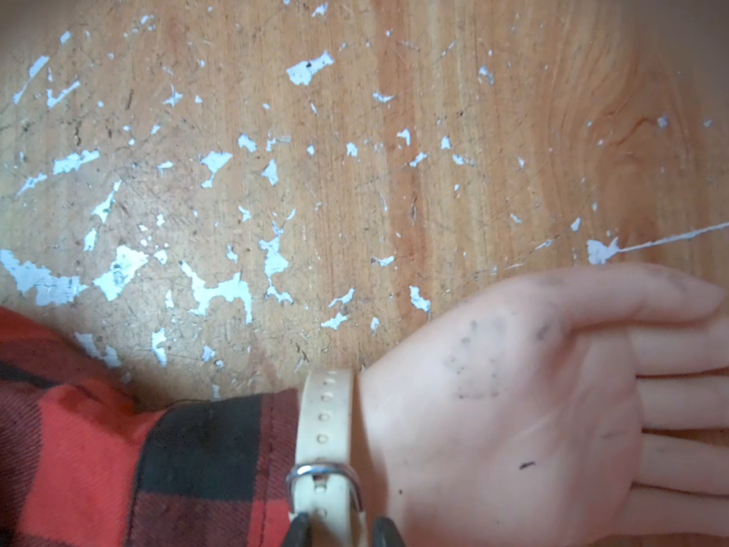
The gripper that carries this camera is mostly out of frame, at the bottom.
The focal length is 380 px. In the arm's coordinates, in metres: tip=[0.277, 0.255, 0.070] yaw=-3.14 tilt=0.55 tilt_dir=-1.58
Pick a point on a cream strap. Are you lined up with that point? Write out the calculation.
Cream strap: pixel (324, 485)
Where the gripper would land: (343, 543)
Gap right in the image ≈ -0.005 m
Gap up in the image ≈ 0.014 m
Image right, in the arm's axes = (cos(yaw), sin(yaw)) = (cos(-3.14), sin(-3.14)) = (-1.000, -0.002)
Image up, in the arm's axes = (-sin(yaw), cos(yaw)) = (0.002, -1.000)
Move = gap right * image right + gap up * image up = -0.005 * (-1.000, -0.002) + 0.014 * (0.002, -1.000) = (0.005, -0.014) m
New position = tip + move = (0.277, 0.255) + (0.005, -0.014) = (0.282, 0.241) m
Length of the move = sqrt(0.005^2 + (-0.014)^2) = 0.015 m
Lined up (within 0.02 m)? 0.015 < 0.02, so yes
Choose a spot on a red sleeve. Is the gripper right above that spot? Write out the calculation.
Red sleeve: pixel (36, 508)
Where the gripper would land: (343, 543)
Gap right in the image ≈ -0.077 m
Gap up in the image ≈ 0.008 m
Image right, in the arm's axes = (cos(yaw), sin(yaw)) = (cos(-3.14), sin(-3.14)) = (-1.000, -0.002)
Image up, in the arm's axes = (-sin(yaw), cos(yaw)) = (0.002, -1.000)
Move = gap right * image right + gap up * image up = -0.077 * (-1.000, -0.002) + 0.008 * (0.002, -1.000) = (0.077, -0.008) m
New position = tip + move = (0.277, 0.255) + (0.077, -0.008) = (0.354, 0.247) m
Length of the move = sqrt(0.077^2 + (-0.008)^2) = 0.077 m
Lined up (within 0.02 m)? 0.077 >= 0.02, so no
